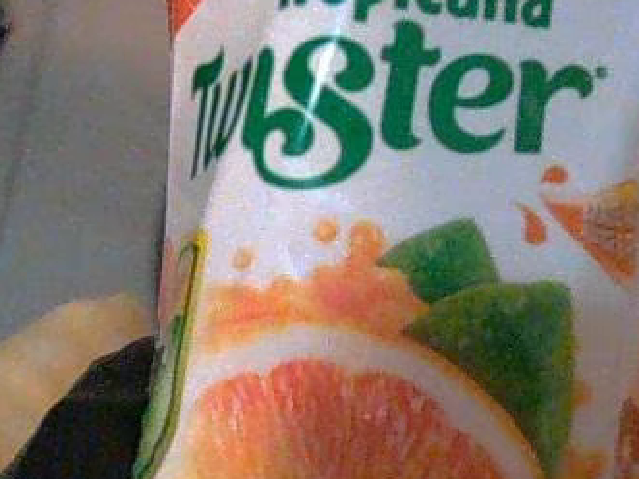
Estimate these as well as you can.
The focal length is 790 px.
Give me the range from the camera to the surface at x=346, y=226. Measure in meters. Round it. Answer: 0.06 meters
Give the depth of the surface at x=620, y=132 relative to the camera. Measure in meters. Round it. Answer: 0.07 meters
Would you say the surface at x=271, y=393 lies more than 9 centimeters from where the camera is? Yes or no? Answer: No
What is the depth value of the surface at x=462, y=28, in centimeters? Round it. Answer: 6 centimeters
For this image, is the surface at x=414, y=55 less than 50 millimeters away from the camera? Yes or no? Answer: No
